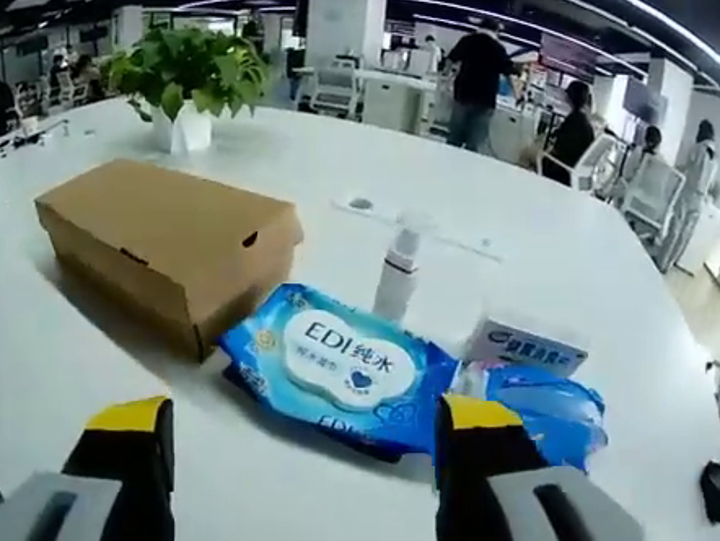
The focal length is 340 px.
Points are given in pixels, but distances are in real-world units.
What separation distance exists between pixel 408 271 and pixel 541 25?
6.806 metres

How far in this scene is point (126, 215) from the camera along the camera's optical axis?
0.268 meters

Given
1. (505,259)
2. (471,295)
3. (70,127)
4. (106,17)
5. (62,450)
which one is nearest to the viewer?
(62,450)

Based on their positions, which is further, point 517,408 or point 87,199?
point 87,199

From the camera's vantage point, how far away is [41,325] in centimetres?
24.1

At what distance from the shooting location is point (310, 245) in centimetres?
44.1

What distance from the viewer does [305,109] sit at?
11.261 feet

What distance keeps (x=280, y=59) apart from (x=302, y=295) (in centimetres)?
596.7

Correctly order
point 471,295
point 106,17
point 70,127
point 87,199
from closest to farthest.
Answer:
point 87,199 < point 471,295 < point 70,127 < point 106,17

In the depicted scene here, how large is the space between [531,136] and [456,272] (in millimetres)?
2740

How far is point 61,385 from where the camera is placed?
0.202 meters

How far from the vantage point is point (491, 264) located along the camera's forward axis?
472 millimetres

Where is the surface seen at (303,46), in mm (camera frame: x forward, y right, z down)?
(4850, -813, -3776)

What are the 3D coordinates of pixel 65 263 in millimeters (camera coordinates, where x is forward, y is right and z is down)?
(313, -364, -4)

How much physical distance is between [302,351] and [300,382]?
0.027m

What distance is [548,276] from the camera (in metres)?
0.472

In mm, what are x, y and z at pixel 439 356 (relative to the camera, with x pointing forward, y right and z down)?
(279, 68, 72)

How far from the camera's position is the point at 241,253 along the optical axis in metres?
0.270

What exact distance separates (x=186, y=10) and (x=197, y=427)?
7.263 metres

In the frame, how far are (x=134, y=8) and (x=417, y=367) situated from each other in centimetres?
738.1

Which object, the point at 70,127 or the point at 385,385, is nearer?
the point at 385,385

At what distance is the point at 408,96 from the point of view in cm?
285.8
